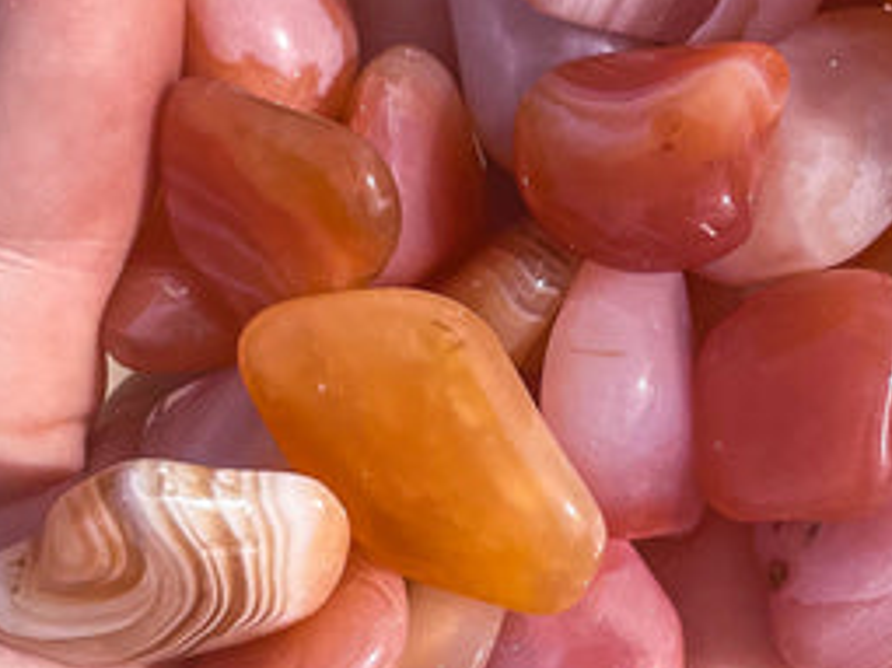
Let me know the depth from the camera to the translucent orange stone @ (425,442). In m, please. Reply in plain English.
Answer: The camera sees the translucent orange stone @ (425,442) at a depth of 0.272 meters.
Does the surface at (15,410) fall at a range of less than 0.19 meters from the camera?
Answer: No.
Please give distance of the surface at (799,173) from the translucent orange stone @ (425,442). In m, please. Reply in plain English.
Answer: The straight-line distance between the surface at (799,173) and the translucent orange stone @ (425,442) is 0.041 meters.
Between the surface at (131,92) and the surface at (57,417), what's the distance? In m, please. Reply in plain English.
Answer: The vector from the surface at (131,92) to the surface at (57,417) has a length of 0.030 meters.
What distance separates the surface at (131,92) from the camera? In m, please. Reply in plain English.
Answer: The range from the camera to the surface at (131,92) is 0.280 meters.
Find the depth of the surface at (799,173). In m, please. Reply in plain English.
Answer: The camera's distance to the surface at (799,173) comes out to 0.283 meters.
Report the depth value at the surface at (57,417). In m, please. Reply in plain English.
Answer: The distance from the camera to the surface at (57,417) is 0.288 meters.
